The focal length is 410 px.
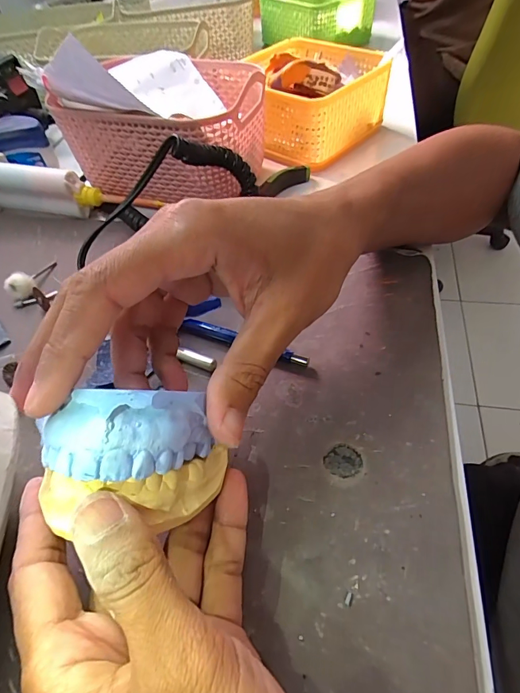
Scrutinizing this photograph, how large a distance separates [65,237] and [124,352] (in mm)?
218

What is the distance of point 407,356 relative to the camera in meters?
0.241

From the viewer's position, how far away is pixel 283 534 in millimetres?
186

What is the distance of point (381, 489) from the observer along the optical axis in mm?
195

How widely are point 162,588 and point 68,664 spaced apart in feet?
0.107

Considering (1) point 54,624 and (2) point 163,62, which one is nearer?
(1) point 54,624

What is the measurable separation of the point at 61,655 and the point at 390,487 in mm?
144

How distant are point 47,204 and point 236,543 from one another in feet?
1.083

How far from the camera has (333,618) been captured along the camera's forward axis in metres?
0.163

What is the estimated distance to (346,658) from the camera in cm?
15.5

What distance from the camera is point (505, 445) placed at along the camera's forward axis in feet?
3.448

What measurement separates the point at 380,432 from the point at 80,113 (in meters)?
0.314

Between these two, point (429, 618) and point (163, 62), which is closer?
point (429, 618)

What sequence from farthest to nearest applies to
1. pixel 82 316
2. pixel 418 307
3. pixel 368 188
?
1. pixel 418 307
2. pixel 368 188
3. pixel 82 316

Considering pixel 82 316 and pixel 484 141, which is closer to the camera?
pixel 82 316

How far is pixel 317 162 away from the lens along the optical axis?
38.4 cm

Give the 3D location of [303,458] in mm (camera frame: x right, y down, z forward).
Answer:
(22, 57, 207)

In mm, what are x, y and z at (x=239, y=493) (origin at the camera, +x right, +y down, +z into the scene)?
(-9, 63, 175)

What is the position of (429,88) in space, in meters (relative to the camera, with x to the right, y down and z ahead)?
(0.429, -0.650, 1.015)

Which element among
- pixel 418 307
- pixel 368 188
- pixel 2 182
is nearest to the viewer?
pixel 368 188

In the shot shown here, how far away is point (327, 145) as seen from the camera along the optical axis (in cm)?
37.6

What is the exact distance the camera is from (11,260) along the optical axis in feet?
1.116

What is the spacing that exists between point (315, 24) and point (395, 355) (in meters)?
0.552
